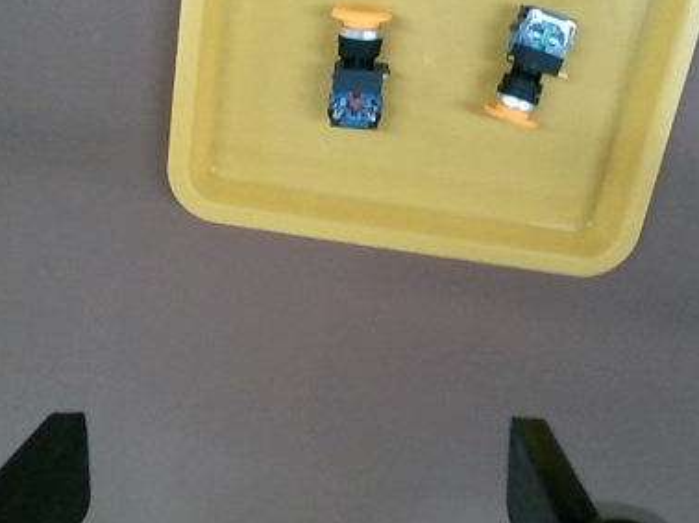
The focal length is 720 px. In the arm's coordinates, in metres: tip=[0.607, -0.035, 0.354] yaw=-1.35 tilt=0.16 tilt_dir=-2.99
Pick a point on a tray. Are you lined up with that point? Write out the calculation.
Tray: at (243, 213)
Going straight down, the gripper lands at: (336, 127)
Offset right in the picture ≈ -0.066 m
Offset up in the picture ≈ -0.062 m
Picture right, in the arm's axes = (cos(yaw), sin(yaw)) = (cos(-1.35), sin(-1.35)) = (0.219, -0.976)
Picture up, in the arm's axes = (-sin(yaw), cos(yaw)) = (0.976, 0.219)
Move = offset right × picture right + offset up × picture up = -0.066 × (0.219, -0.976) + (-0.062) × (0.976, 0.219) = (-0.075, 0.051) m
New position = tip + move = (0.607, -0.035) + (-0.075, 0.051) = (0.532, 0.016) m
Distance to move = √((-0.075)² + 0.051²) = 0.091 m
Lined up (within 0.02 m)? 0.091 ≥ 0.02, so no
